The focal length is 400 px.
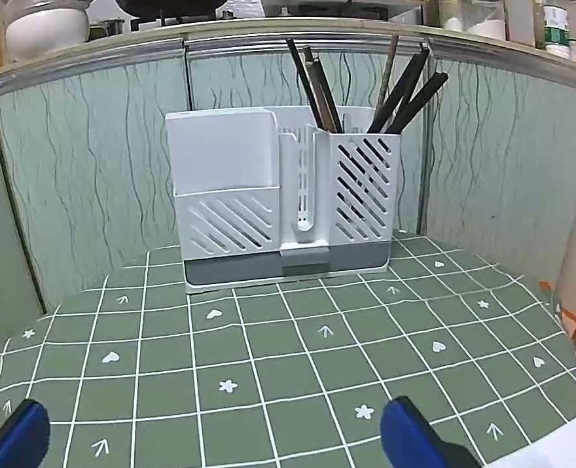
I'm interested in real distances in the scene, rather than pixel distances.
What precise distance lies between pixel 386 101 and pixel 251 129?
151mm

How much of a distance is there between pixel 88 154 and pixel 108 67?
0.188 m

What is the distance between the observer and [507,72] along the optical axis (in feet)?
2.246

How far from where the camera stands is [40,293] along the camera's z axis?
879mm

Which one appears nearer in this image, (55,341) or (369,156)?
(55,341)

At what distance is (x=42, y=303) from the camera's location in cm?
89.2

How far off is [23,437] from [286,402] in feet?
0.757

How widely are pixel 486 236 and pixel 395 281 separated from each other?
19.16 inches

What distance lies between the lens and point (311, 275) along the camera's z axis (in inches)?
17.68

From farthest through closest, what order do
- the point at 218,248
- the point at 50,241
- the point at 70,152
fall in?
1. the point at 50,241
2. the point at 70,152
3. the point at 218,248

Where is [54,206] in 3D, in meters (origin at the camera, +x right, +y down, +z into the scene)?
(-0.511, -0.076, 0.787)

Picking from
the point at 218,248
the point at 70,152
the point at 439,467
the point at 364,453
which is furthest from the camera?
the point at 70,152

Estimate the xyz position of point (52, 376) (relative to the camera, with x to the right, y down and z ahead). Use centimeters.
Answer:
(-20.1, 11.9, 28.6)

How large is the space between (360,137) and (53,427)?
0.381 m

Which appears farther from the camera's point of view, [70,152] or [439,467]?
[70,152]

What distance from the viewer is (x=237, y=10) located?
3.801ft

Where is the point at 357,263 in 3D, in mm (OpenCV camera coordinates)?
(80, 32, 459)

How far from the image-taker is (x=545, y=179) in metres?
0.768

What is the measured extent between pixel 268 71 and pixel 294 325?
51.3 centimetres

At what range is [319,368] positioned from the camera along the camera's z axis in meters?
0.316

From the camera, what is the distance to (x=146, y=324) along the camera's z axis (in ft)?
1.201

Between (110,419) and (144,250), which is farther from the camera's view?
(144,250)

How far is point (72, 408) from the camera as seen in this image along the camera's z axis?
25.8 centimetres
